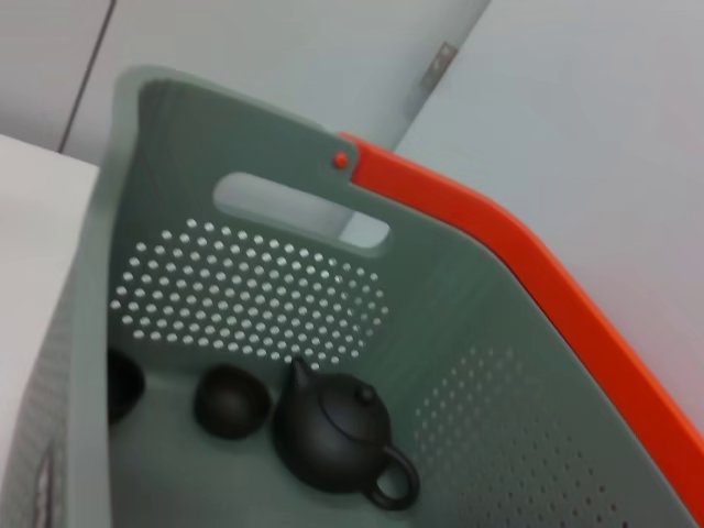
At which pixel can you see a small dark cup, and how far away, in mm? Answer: column 230, row 403, 417 mm
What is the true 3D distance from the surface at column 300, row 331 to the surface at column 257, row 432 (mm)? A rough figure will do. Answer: 70 mm
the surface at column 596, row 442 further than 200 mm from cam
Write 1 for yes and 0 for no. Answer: 1
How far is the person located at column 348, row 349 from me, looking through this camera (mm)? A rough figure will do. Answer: I can't see the person here.
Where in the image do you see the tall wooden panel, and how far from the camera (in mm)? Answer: No tall wooden panel in view, so I can't say.
